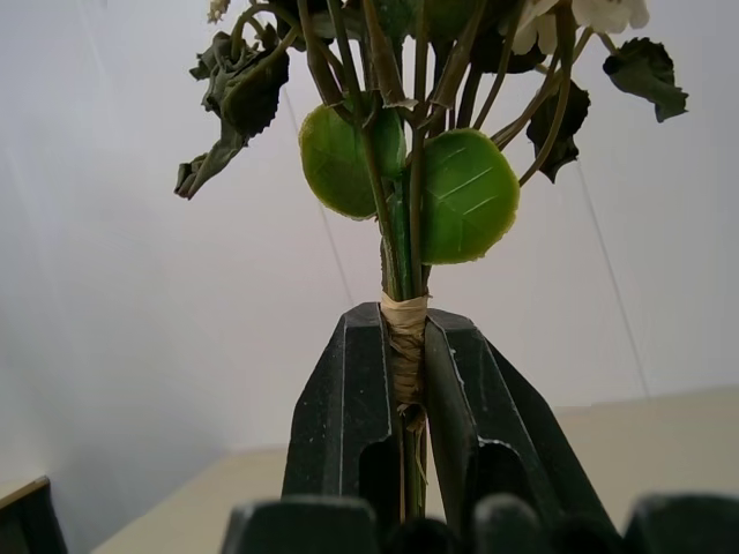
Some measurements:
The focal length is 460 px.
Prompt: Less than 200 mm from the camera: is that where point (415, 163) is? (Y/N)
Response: Y

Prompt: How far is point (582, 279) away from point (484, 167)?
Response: Around 60.3 cm

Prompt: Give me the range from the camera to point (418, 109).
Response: Around 8.7 cm

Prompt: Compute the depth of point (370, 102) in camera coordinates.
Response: Around 8.5 cm

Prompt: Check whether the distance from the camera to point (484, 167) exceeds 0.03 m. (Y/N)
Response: Y

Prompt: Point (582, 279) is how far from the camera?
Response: Around 62.1 cm

